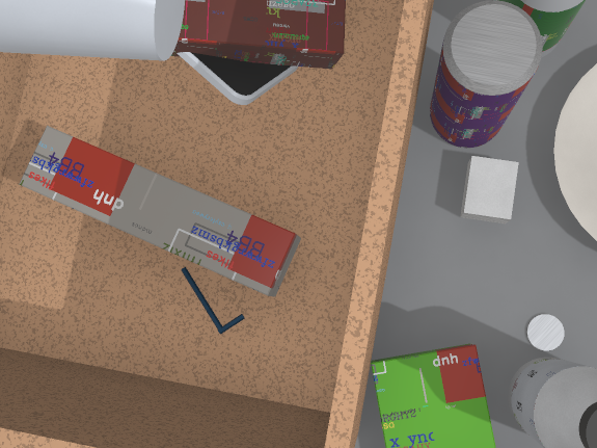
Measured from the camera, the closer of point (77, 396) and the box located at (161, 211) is point (77, 396).
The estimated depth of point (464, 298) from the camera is 19.7 inches.
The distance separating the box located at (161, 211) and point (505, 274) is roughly 9.5 inches.
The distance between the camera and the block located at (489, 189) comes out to 19.0 inches.
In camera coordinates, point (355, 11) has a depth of 20.9 inches.
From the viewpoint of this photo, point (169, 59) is 21.5 inches away.
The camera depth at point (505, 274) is 19.6 inches.
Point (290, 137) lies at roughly 20.7 inches from the camera.
